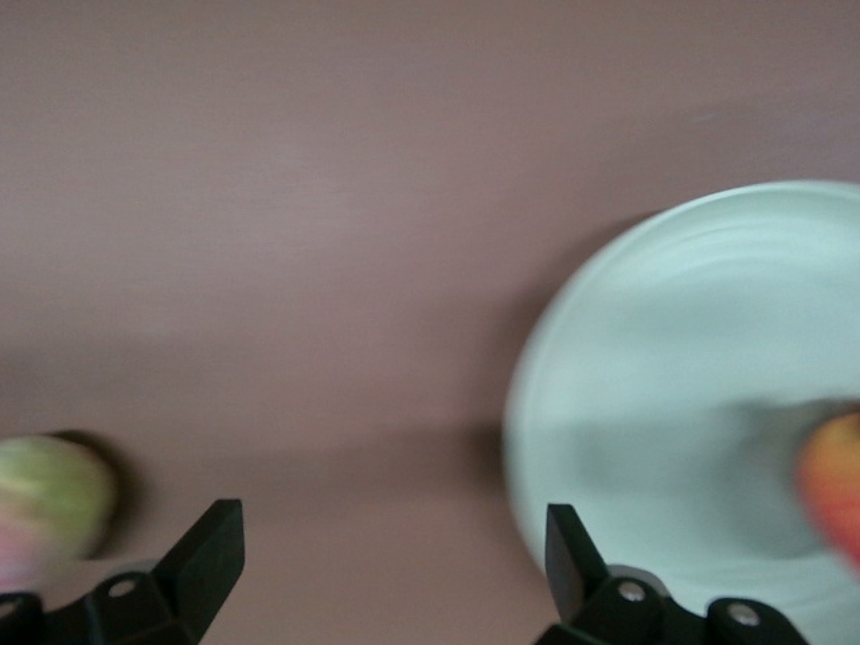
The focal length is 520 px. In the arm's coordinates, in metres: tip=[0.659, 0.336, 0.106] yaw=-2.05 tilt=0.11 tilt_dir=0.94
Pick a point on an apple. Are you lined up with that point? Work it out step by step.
Apple: pixel (836, 484)
Spot straight below the gripper: (434, 418)
Offset right in the picture: about 0.172 m
Offset up in the picture: about -0.013 m
Picture right, in the arm's axes = (cos(yaw), sin(yaw)) = (cos(-2.05), sin(-2.05)) = (-0.461, -0.887)
Picture up, in the arm's axes = (-sin(yaw), cos(yaw)) = (0.887, -0.461)
Move = offset right * picture right + offset up * picture up = 0.172 * (-0.461, -0.887) + (-0.013) * (0.887, -0.461) = (-0.091, -0.147) m
New position = tip + move = (0.659, 0.336) + (-0.091, -0.147) = (0.568, 0.189) m
Length of the move = sqrt((-0.091)^2 + (-0.147)^2) = 0.173 m
Lined up (within 0.02 m)? 0.173 >= 0.02, so no
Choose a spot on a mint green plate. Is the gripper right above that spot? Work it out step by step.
Mint green plate: pixel (672, 350)
Spot straight below the gripper: (434, 418)
Offset right in the picture: about 0.117 m
Offset up in the picture: about 0.037 m
Picture right, in the arm's axes = (cos(yaw), sin(yaw)) = (cos(-2.05), sin(-2.05)) = (-0.461, -0.887)
Picture up, in the arm's axes = (-sin(yaw), cos(yaw)) = (0.887, -0.461)
Move = offset right * picture right + offset up * picture up = 0.117 * (-0.461, -0.887) + 0.037 * (0.887, -0.461) = (-0.021, -0.121) m
New position = tip + move = (0.659, 0.336) + (-0.021, -0.121) = (0.638, 0.215) m
Length of the move = sqrt((-0.021)^2 + (-0.121)^2) = 0.123 m
Lined up (within 0.02 m)? 0.123 >= 0.02, so no
